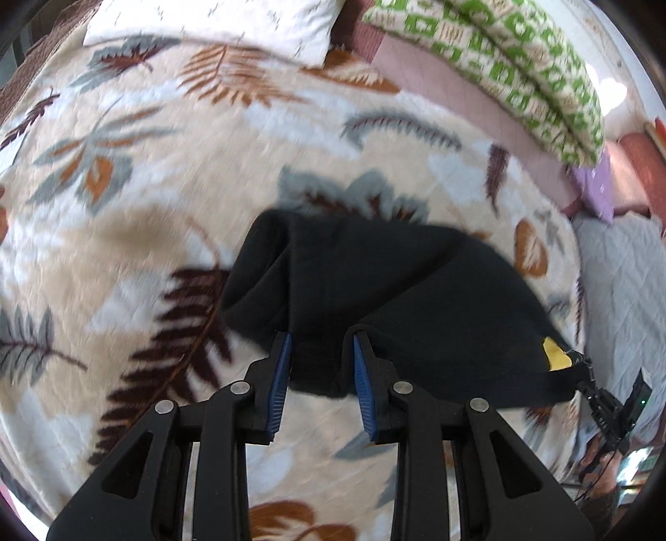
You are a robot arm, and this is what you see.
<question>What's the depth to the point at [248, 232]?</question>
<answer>17.2 centimetres or so.</answer>
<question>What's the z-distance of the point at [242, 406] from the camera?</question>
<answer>7.0 centimetres or so.</answer>
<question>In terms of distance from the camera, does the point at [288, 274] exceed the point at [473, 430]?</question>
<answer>yep</answer>
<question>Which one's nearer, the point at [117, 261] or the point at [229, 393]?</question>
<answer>the point at [229, 393]</answer>
